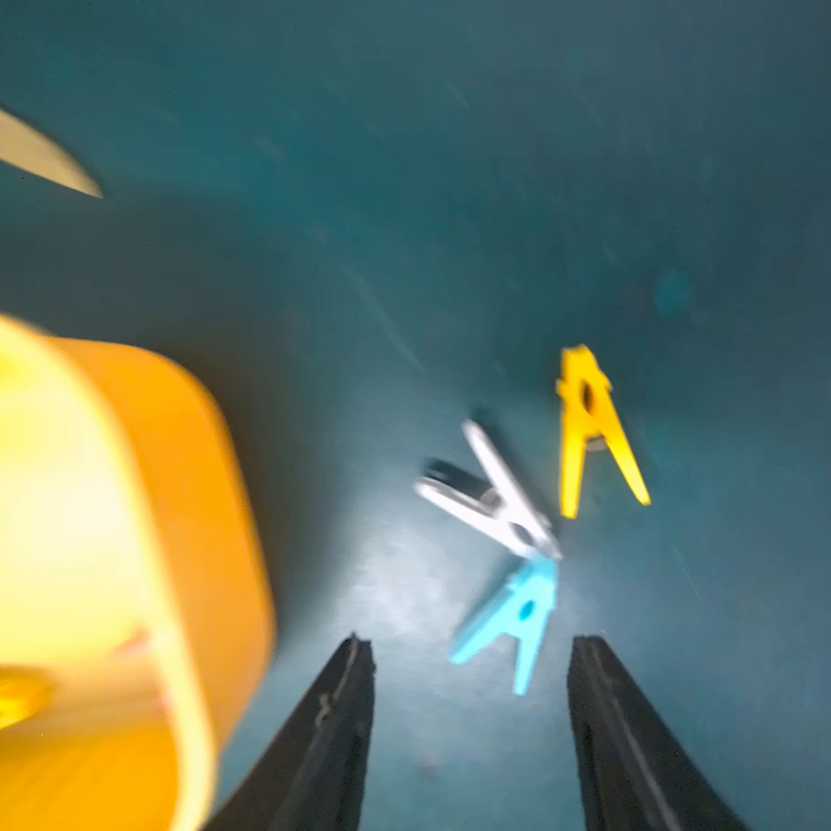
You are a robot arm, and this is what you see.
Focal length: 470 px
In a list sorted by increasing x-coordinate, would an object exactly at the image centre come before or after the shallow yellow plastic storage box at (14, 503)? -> after
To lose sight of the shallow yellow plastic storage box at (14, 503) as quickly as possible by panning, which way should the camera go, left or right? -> right
